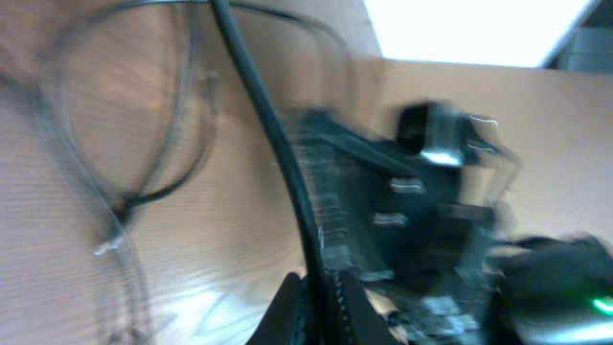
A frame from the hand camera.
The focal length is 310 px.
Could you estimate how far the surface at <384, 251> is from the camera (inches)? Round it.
6 inches

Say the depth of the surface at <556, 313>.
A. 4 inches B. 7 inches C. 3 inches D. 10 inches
B

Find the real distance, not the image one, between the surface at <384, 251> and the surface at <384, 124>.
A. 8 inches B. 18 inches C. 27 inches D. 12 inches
C

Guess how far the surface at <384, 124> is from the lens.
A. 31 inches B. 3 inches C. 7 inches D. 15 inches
A

